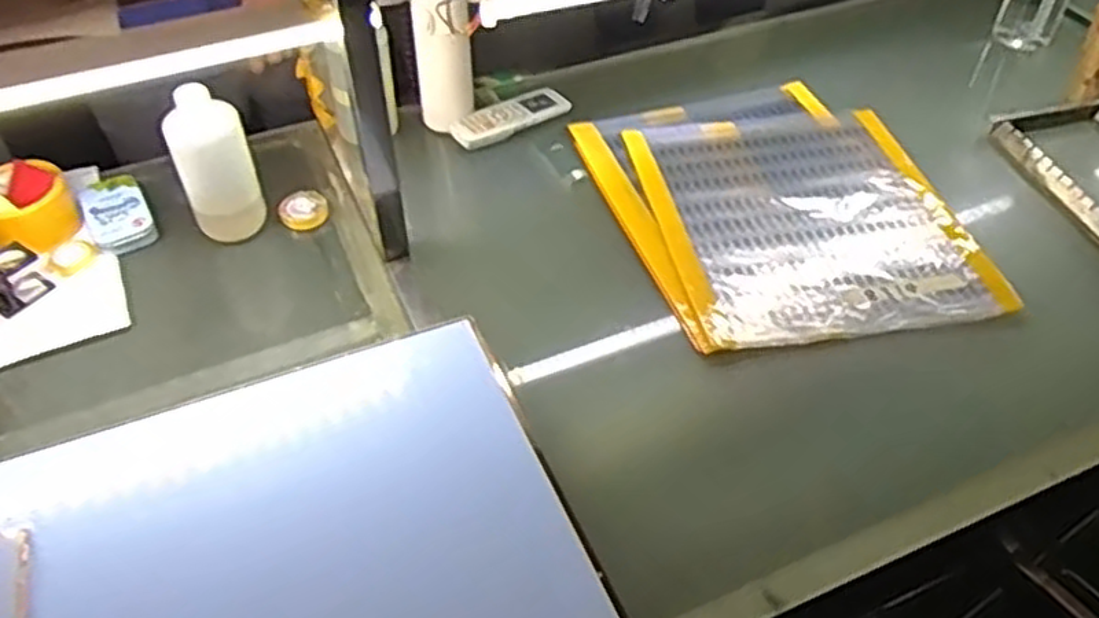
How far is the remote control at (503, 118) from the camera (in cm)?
111.0
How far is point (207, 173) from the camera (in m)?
0.895
